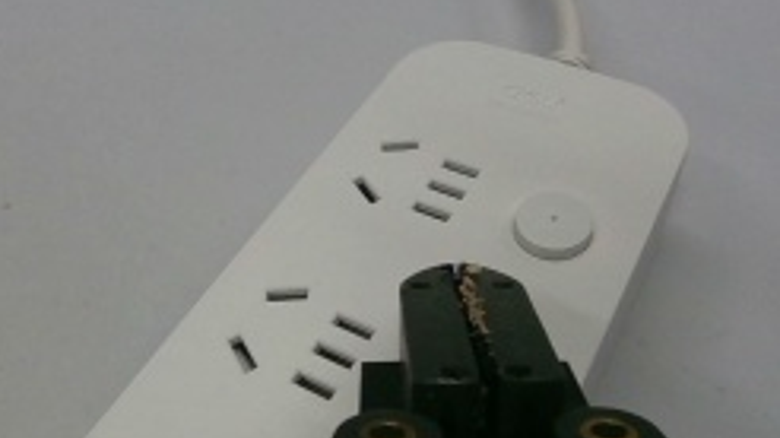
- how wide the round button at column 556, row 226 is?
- 0.014m.
